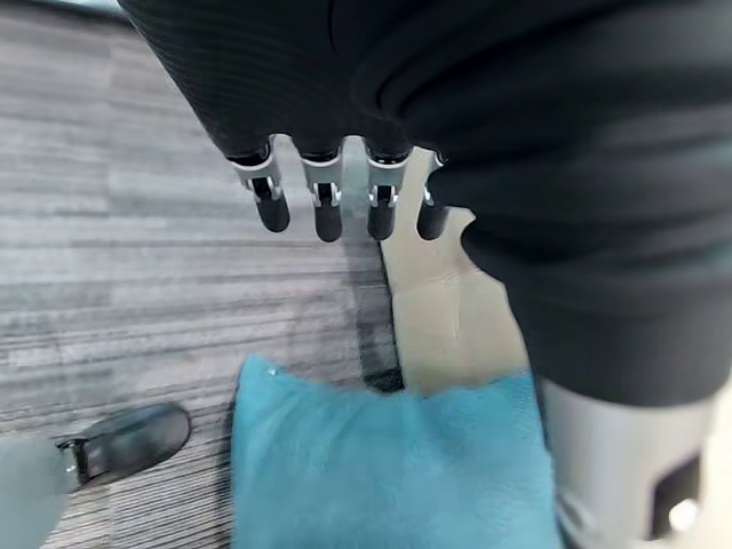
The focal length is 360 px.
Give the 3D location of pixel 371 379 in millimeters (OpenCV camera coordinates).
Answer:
(-5, 139, 592)

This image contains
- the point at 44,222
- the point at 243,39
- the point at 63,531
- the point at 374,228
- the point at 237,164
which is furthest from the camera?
the point at 44,222

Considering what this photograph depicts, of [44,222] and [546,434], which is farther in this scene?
[44,222]

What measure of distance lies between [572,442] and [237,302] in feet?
1.78

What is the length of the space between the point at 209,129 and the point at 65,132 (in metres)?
0.61

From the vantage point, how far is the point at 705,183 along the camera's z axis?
0.04 meters

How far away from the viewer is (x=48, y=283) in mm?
466

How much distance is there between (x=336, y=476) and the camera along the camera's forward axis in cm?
31.5

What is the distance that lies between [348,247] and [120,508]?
0.48 metres

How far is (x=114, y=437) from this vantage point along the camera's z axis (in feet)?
1.37

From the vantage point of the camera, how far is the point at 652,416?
0.06 m

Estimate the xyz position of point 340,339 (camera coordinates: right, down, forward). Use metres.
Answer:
(-0.056, 0.073, 0.591)

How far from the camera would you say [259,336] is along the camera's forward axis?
0.55 m

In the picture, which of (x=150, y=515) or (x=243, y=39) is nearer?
(x=243, y=39)

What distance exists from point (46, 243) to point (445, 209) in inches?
22.27

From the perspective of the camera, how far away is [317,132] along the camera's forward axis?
100 millimetres

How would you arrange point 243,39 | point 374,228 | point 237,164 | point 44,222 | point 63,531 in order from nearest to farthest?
point 243,39
point 237,164
point 374,228
point 63,531
point 44,222

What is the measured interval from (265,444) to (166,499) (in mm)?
181

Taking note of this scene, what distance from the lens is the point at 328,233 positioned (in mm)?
195

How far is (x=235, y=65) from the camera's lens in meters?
0.07

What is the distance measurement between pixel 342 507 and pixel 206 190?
1.670 ft

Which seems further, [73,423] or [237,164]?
[73,423]

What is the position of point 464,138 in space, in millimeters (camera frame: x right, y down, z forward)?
(15, -26, 60)
